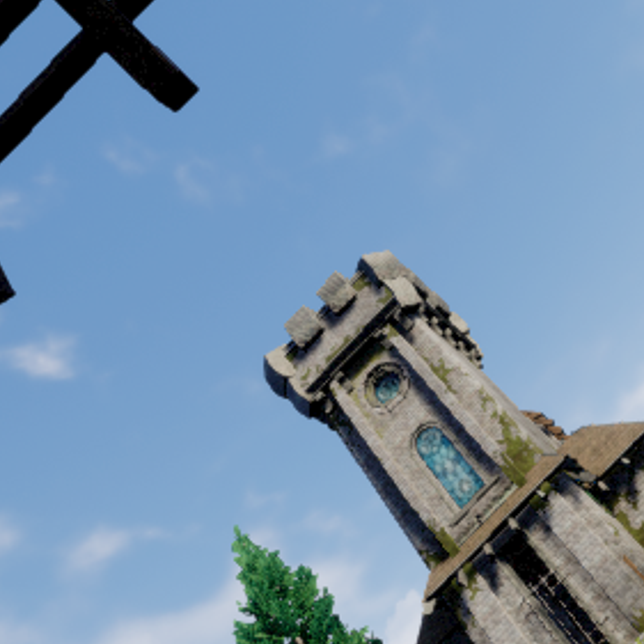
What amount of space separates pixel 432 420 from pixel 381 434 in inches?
96.7

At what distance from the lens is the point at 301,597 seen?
27.7m

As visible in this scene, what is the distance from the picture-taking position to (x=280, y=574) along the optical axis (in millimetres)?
28060

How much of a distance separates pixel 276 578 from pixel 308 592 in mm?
1290

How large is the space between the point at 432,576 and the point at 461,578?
5.25 ft

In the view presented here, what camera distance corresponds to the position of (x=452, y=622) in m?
25.2

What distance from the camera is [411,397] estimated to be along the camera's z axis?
29613 mm

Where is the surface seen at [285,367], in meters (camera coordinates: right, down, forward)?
(-1.26, 2.15, 34.06)

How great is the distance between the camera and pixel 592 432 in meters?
28.0

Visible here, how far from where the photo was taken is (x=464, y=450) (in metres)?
26.7

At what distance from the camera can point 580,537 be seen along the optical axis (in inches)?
874

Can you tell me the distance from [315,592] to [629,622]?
12.0m

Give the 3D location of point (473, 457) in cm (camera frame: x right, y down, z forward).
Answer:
(574, 506, 2645)

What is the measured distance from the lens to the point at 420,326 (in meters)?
31.3

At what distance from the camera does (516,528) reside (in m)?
23.4

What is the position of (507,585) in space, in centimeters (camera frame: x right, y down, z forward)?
(625, 880, 2338)

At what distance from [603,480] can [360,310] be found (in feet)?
42.5
